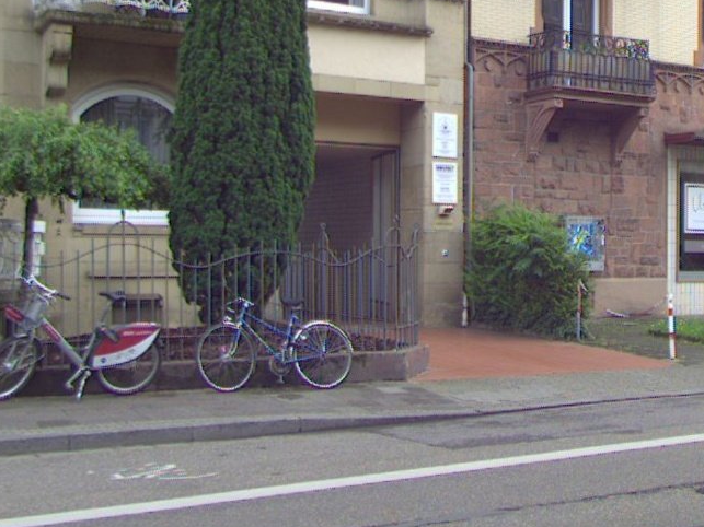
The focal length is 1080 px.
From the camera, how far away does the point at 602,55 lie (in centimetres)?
1981

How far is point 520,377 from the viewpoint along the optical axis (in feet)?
40.2

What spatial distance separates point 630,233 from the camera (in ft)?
70.2

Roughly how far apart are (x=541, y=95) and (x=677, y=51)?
4.19 meters

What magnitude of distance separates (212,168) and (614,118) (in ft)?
36.8

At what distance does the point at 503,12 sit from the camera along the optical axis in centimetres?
1996

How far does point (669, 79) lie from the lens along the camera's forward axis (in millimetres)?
21719

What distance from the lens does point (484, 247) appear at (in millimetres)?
18657

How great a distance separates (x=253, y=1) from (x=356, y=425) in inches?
195

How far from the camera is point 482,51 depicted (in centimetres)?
1975

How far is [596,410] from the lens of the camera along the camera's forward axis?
1002cm

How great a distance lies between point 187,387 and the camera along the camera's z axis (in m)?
11.0

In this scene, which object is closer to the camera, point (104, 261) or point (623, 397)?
point (623, 397)

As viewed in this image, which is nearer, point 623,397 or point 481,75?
point 623,397

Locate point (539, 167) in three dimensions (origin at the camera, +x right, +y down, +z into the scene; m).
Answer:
(3.61, -1.76, 20.35)

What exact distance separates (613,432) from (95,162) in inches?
238

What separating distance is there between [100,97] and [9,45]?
1643 mm

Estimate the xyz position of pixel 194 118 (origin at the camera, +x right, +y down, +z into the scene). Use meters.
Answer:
(-1.67, -1.51, 11.88)

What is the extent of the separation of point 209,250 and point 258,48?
2226mm

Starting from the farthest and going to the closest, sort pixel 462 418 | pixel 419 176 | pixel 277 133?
pixel 419 176, pixel 277 133, pixel 462 418

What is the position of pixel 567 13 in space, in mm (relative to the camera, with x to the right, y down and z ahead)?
(5067, -5628, 24750)

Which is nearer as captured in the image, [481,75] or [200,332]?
[200,332]

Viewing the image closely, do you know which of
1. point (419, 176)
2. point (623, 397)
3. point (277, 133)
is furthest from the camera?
point (419, 176)
